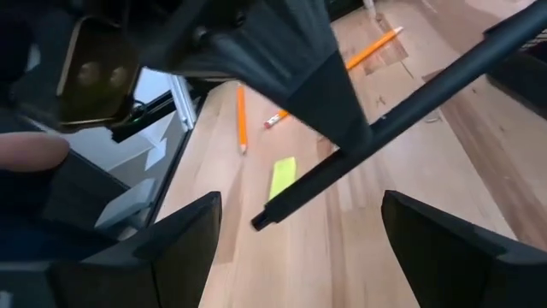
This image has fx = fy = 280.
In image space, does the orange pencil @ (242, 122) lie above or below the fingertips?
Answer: above
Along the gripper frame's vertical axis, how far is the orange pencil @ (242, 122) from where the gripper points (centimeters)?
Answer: 3.1 cm down
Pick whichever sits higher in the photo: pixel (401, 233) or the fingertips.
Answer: the fingertips
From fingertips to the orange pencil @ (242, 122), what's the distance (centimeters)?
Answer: 25.9 cm
